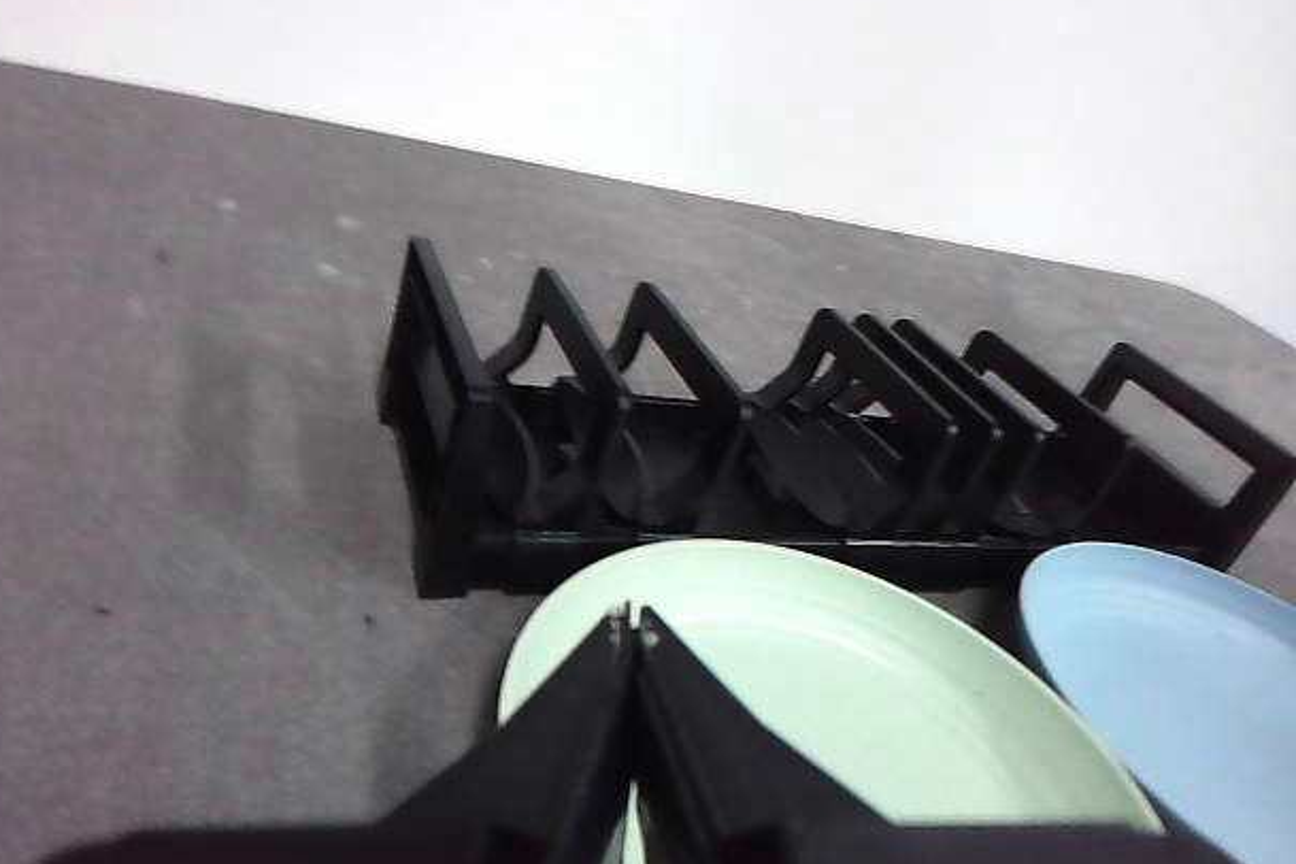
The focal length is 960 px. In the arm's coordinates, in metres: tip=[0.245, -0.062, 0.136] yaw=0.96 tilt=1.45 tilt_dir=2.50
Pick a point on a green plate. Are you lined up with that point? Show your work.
Green plate: pixel (850, 677)
Where the gripper would land if lowered straight down: below the picture
Offset right in the picture: about 0.117 m
Offset up in the picture: about 0.162 m
Picture right, in the arm's axes = (cos(yaw), sin(yaw)) = (cos(0.96), sin(0.96)) = (0.574, 0.819)
Picture up, in the arm's axes = (-sin(yaw), cos(yaw)) = (-0.819, 0.574)
Move = offset right * picture right + offset up * picture up = 0.117 * (0.574, 0.819) + 0.162 * (-0.819, 0.574) = (-0.066, 0.189) m
Target = tip + move = (0.245, -0.062) + (-0.066, 0.189) = (0.179, 0.127) m
Length of the move = sqrt((-0.066)^2 + 0.189^2) = 0.200 m
Lined up (within 0.02 m)? 0.200 >= 0.02, so no
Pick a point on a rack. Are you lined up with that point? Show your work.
Rack: pixel (786, 445)
Where the gripper would land if lowered straight down: below the picture
Offset right in the picture: about 0.101 m
Offset up in the picture: about 0.286 m
Picture right, in the arm's axes = (cos(yaw), sin(yaw)) = (cos(0.96), sin(0.96)) = (0.574, 0.819)
Picture up, in the arm's axes = (-sin(yaw), cos(yaw)) = (-0.819, 0.574)
Move = offset right * picture right + offset up * picture up = 0.101 * (0.574, 0.819) + 0.286 * (-0.819, 0.574) = (-0.176, 0.247) m
Target = tip + move = (0.245, -0.062) + (-0.176, 0.247) = (0.069, 0.185) m
Length of the move = sqrt((-0.176)^2 + 0.247^2) = 0.303 m
Lined up (within 0.02 m)? 0.303 >= 0.02, so no
